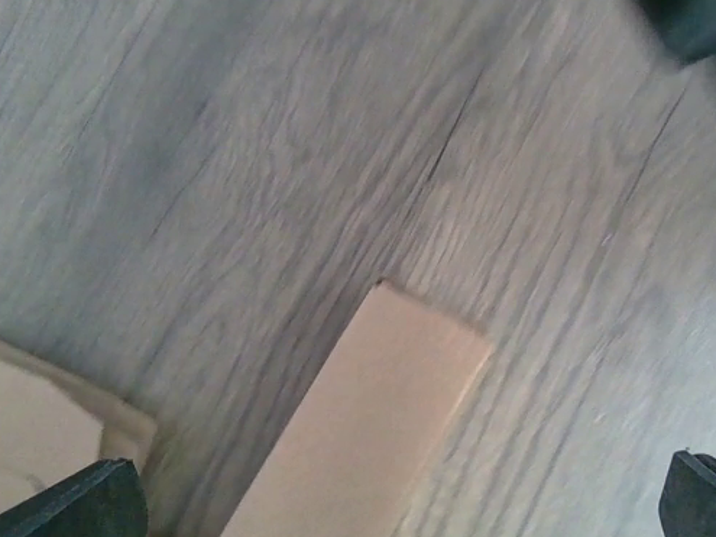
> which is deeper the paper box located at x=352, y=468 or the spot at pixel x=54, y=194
The spot at pixel x=54, y=194
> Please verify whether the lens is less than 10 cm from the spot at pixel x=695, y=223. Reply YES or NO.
NO
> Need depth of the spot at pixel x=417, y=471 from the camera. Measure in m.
Approx. 0.193 m
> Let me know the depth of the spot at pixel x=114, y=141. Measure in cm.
Approx. 38.2 cm
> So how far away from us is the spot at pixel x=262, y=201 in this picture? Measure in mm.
Approx. 343 mm
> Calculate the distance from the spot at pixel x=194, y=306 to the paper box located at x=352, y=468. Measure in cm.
Approx. 17.4 cm
